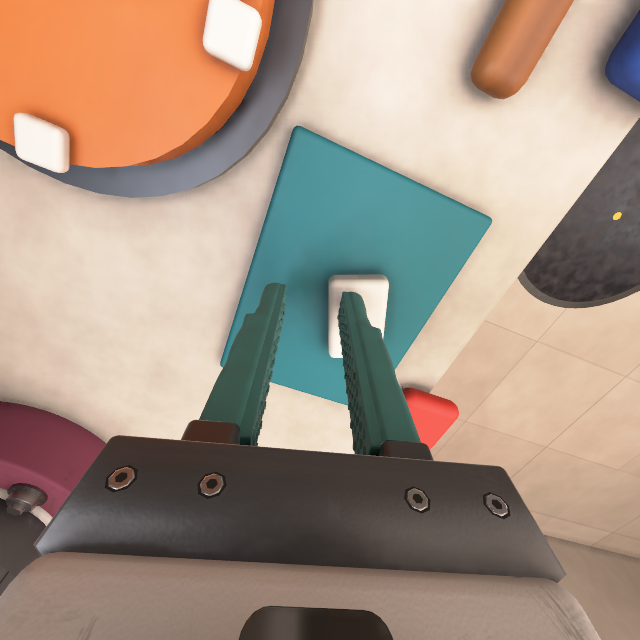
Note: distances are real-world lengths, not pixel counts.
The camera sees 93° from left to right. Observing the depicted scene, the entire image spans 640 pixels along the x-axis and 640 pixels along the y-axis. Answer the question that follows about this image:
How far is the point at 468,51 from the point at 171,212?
170 mm

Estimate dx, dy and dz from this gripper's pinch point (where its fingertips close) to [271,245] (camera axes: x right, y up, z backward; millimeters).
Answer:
(-24, 33, -7)

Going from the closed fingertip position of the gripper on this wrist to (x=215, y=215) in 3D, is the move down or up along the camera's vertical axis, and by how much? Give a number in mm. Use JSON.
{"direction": "up", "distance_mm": 50}

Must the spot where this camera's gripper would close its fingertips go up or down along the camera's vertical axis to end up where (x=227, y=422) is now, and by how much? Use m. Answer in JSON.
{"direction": "down", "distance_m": 0.035}

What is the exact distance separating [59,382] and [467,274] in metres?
0.31

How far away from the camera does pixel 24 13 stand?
0.11 m

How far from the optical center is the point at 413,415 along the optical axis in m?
0.23

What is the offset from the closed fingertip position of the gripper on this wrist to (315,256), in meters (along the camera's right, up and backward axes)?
(0.001, 0.027, -0.011)

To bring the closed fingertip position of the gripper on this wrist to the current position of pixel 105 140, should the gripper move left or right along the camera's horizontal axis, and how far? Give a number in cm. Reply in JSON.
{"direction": "left", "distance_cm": 8.7}

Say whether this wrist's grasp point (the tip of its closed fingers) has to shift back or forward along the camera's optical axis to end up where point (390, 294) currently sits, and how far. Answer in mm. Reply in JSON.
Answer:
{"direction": "forward", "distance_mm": 23}

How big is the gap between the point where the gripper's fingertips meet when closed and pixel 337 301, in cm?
1.7

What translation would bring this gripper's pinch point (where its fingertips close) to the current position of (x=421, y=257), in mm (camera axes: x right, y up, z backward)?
(64, 27, -11)

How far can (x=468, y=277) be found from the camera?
0.636 ft

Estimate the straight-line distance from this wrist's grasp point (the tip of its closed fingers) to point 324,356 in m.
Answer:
0.06

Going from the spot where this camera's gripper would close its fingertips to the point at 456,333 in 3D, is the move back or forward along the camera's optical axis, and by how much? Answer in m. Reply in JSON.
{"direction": "forward", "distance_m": 0.046}

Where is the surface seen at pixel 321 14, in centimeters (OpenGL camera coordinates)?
(0.1, 13.5, -13.4)

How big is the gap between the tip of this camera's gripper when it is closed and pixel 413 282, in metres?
0.07

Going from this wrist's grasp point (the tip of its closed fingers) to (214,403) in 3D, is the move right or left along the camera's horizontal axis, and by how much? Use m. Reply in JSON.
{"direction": "left", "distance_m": 0.025}

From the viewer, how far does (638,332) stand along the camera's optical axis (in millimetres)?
1244

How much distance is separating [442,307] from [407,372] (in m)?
0.06
